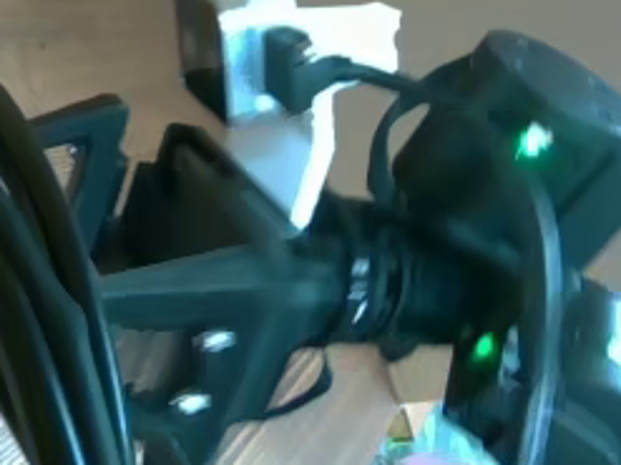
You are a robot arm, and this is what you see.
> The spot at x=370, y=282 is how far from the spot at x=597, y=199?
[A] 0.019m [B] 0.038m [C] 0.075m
C
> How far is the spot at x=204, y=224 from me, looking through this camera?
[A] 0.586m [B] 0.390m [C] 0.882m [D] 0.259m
D
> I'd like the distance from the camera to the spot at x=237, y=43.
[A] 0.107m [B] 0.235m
B
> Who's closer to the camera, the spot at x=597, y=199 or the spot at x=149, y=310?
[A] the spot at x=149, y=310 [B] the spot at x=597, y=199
A
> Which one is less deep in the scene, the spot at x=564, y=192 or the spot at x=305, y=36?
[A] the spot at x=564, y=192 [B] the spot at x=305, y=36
B
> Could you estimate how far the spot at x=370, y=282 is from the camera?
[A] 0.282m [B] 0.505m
A
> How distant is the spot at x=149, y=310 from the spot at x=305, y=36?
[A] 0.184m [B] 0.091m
B
